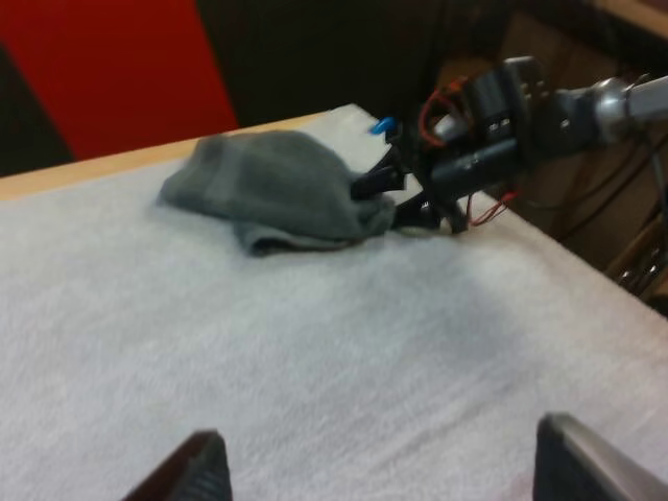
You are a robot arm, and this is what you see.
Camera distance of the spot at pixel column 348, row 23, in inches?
approx. 45.8 inches
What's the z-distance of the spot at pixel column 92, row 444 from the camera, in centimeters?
approx. 47.8 centimeters
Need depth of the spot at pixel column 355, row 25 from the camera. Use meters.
approx. 1.175 meters
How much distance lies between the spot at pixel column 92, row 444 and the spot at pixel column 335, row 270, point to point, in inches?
approx. 11.1 inches
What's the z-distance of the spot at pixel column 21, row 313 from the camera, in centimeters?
approx. 55.6 centimeters
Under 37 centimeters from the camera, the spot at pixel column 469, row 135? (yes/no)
no
